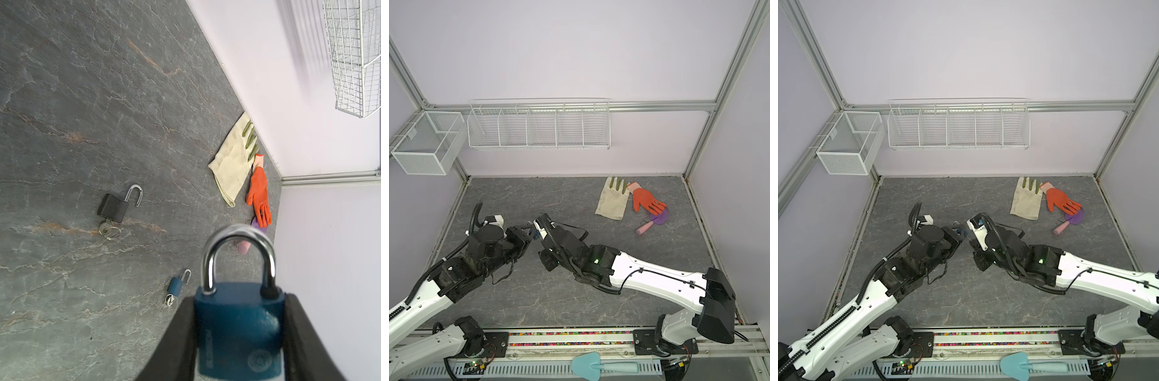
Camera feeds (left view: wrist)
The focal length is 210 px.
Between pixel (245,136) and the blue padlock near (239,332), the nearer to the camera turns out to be the blue padlock near (239,332).
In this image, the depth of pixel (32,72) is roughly 269 millimetres.
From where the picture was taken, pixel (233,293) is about 87 millimetres away.
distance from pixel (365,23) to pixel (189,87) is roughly 369 millimetres
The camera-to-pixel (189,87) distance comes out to 447 millimetres.
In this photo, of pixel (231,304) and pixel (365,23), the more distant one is pixel (365,23).
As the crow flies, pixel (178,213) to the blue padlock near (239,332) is 337 millimetres.
